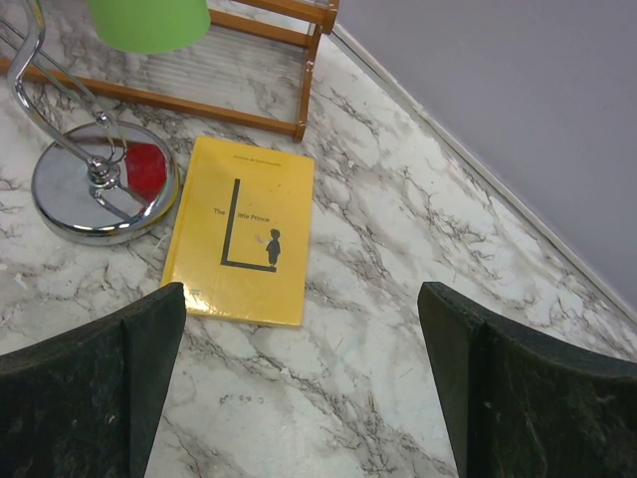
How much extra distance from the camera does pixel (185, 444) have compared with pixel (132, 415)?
~25.4 centimeters

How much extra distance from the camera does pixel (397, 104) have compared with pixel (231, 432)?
~23.2 centimeters

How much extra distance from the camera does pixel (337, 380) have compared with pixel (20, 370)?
~34.5 centimeters

